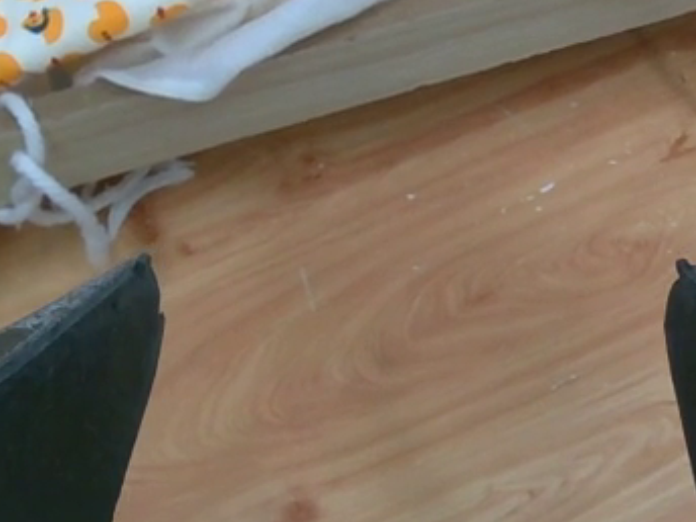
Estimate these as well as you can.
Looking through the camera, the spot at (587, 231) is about 431 millimeters away.
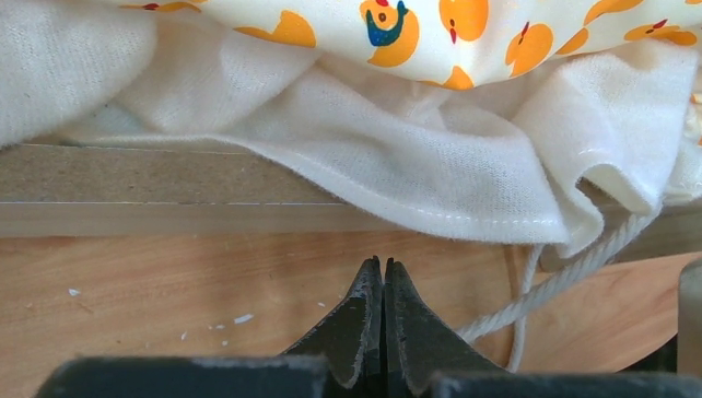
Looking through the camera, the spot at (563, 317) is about 286 millimeters away.
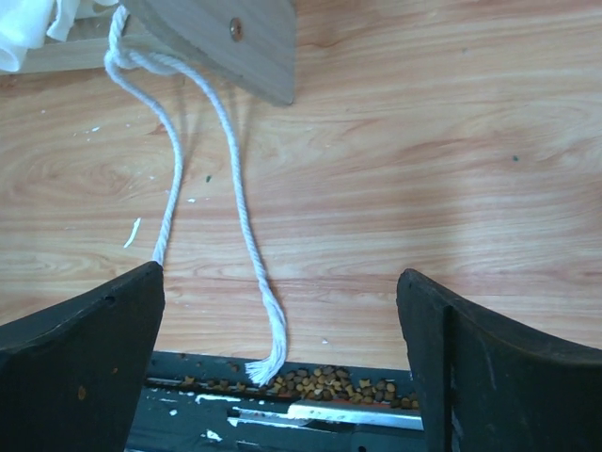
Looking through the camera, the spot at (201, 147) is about 345 millimeters away.
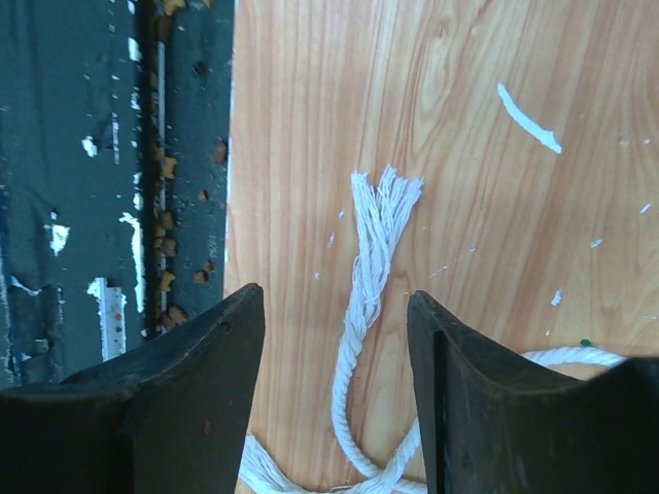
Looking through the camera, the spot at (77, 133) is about 181 millimeters away.
